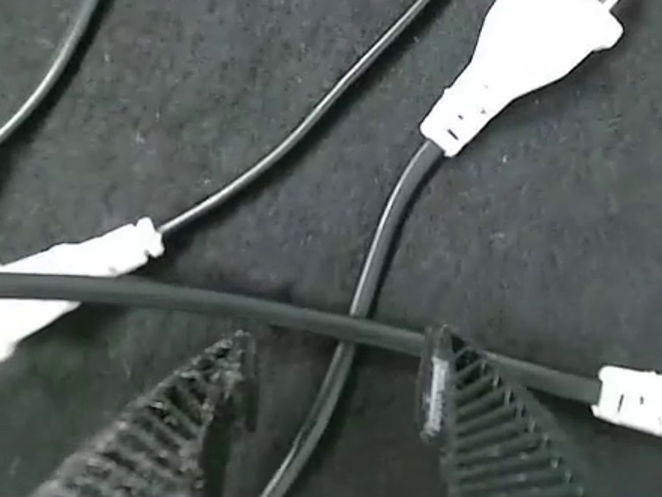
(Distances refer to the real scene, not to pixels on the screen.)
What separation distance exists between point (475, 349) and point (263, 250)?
4.8cm

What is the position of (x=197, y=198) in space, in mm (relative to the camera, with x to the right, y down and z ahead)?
(-28, -10, 144)

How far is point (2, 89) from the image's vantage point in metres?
0.151

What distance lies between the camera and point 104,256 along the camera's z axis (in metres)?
0.135

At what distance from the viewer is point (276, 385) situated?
13.8 centimetres

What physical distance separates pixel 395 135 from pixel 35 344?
0.289ft

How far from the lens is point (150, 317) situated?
14.2 centimetres

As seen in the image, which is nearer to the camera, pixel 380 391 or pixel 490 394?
pixel 490 394

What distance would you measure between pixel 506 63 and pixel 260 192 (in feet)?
0.180

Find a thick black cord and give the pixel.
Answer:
(222, 308)

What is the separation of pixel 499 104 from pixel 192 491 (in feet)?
0.299

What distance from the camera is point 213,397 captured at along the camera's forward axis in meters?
0.109

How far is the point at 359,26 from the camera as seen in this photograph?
144mm

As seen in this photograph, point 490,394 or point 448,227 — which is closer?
point 490,394

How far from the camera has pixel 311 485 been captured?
0.446 ft

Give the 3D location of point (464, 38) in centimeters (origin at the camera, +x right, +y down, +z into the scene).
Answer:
(2.7, -4.3, 14.2)

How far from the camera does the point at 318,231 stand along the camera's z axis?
0.141 metres

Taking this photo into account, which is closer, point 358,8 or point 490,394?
point 490,394
